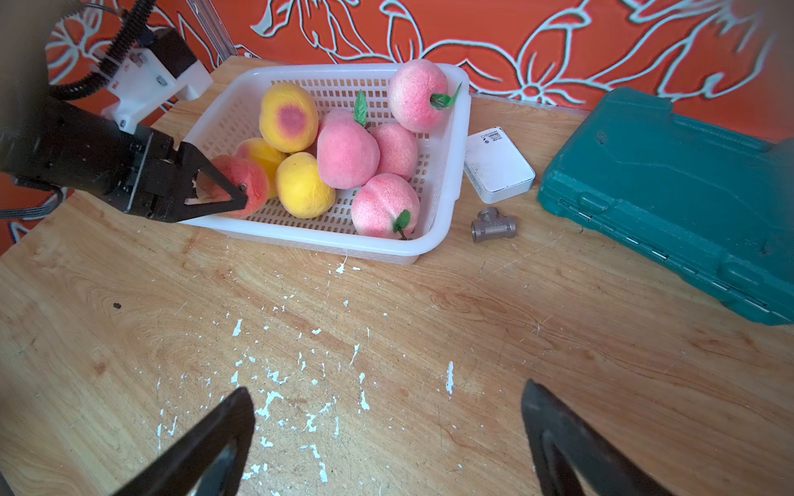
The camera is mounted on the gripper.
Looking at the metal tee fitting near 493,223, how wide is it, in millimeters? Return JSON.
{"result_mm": 37}

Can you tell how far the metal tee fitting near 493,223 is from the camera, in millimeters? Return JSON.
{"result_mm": 330}

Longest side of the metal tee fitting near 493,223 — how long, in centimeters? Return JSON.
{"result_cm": 5.2}

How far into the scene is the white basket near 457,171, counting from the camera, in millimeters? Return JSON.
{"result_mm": 276}

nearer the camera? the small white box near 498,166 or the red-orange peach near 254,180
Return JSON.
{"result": "red-orange peach"}

